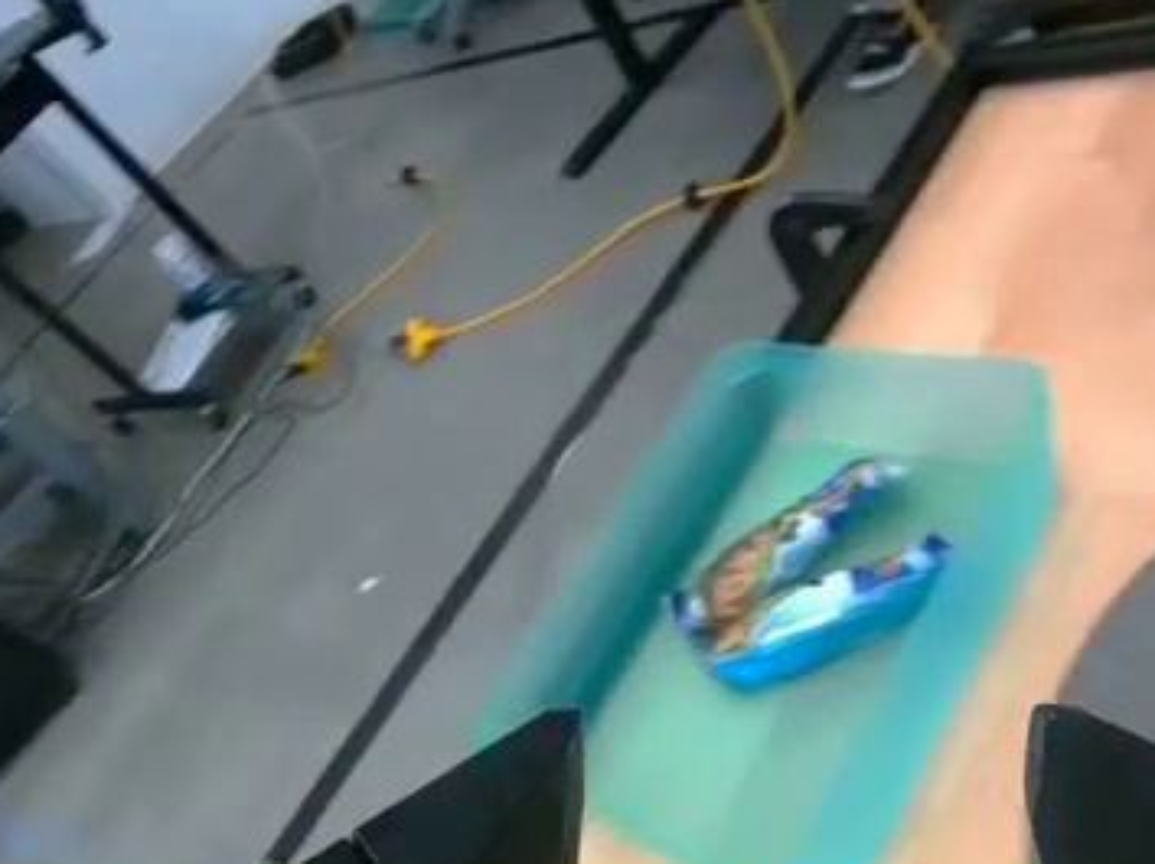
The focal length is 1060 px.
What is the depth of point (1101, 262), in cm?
56.5
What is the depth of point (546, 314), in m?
2.717
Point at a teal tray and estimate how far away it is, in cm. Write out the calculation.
Pixel: (755, 784)
Edge pixels: (648, 847), (924, 355)
Span in the image = sqrt((924 - 648)^2 + (847 - 355)^2) = 564 px
Actual span ≈ 25.9 cm
Depth = focal length * actual span / span in the image = 1060 * 25.9 / 564 = 48.7 cm
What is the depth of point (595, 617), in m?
0.534
